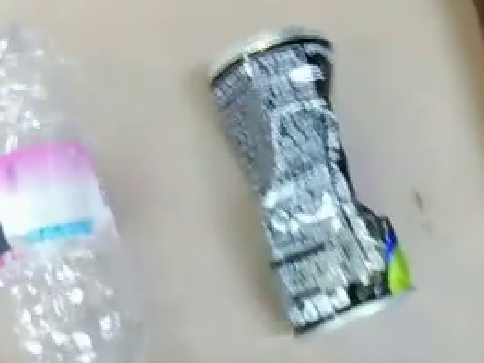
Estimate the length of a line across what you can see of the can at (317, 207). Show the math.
Physical size ≈ 10.7 cm
Edge pixels: (259, 36), (355, 316)
Size in the image = sqrt((355 - 259)^2 + (316 - 36)^2) = 296 px
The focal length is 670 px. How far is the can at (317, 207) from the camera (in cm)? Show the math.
Distance from the camera = focal length * physical size / size in the image = 670 * 10.7 / 296 = 24.2 cm
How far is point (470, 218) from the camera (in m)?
0.30
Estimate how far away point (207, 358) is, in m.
0.28
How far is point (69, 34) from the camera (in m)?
0.26
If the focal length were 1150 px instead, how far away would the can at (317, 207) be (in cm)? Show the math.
Distance from the camera = focal length * physical size / size in the image = 1150 * 10.7 / 296 = 41.6 cm
